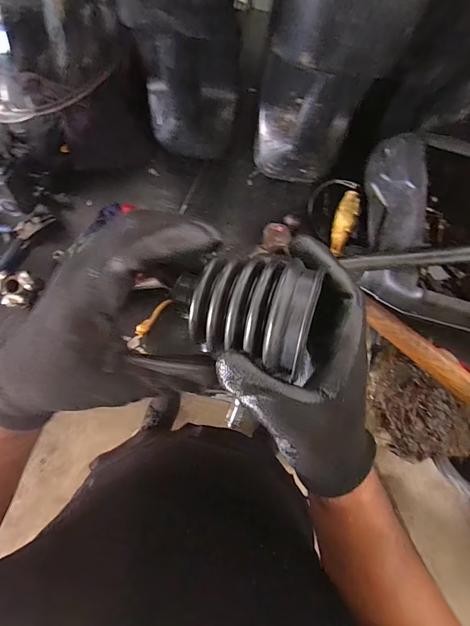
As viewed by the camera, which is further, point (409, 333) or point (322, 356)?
point (409, 333)

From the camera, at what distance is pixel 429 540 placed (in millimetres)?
1448

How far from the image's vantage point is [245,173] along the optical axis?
0.58 metres

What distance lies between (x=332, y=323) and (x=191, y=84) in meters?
0.33

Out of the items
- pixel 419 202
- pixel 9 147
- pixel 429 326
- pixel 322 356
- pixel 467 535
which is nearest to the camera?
pixel 322 356

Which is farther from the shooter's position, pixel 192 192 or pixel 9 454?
pixel 192 192

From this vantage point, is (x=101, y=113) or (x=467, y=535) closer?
(x=101, y=113)

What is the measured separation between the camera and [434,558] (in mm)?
1443

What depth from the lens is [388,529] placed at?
0.870ft

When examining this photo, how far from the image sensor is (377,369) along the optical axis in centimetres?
51.9

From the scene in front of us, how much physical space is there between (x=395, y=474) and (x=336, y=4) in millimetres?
1535

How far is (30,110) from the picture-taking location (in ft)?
1.51

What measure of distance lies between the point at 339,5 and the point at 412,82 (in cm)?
21.5

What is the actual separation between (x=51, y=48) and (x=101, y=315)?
44.6cm

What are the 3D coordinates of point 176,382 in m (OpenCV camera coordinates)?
(-0.036, 0.042, 0.226)

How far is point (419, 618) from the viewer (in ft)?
0.89

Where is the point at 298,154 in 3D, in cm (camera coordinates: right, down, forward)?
(8.4, -20.8, 49.0)

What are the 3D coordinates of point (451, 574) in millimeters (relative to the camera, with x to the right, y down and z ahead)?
(840, 1014, 1443)

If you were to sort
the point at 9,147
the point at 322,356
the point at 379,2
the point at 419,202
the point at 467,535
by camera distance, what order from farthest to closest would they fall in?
the point at 467,535, the point at 9,147, the point at 419,202, the point at 379,2, the point at 322,356

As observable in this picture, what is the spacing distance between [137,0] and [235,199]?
287 mm

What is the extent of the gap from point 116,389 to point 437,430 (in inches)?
18.34

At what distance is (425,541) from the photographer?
57.32 inches

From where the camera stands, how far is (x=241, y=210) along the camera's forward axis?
1.911 feet
